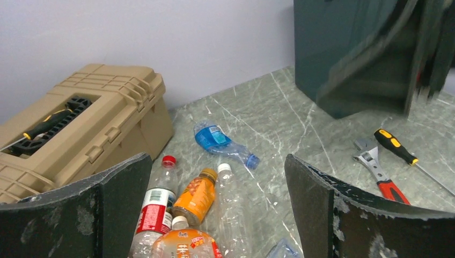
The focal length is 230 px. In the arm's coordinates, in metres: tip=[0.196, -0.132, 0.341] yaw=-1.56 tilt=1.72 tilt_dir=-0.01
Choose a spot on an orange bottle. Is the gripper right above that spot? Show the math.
Orange bottle: pixel (195, 201)
Going straight down, the gripper lands: below the image
Offset right in the image ~ -0.090 m
Offset up in the image ~ 0.137 m
Image right, in the arm's axes = (cos(yaw), sin(yaw)) = (cos(-1.56), sin(-1.56)) = (0.011, -1.000)
Image up, in the arm's axes = (-sin(yaw), cos(yaw)) = (1.000, 0.011)
Move = offset right * image right + offset up * image up = -0.090 * (0.011, -1.000) + 0.137 * (1.000, 0.011) = (0.136, 0.092) m
New position = tip + move = (0.196, -0.132) + (0.136, 0.092) = (0.332, -0.040) m
Distance to move = sqrt(0.136**2 + 0.092**2) = 0.164 m
Lined up (within 0.02 m)? 0.164 >= 0.02, so no
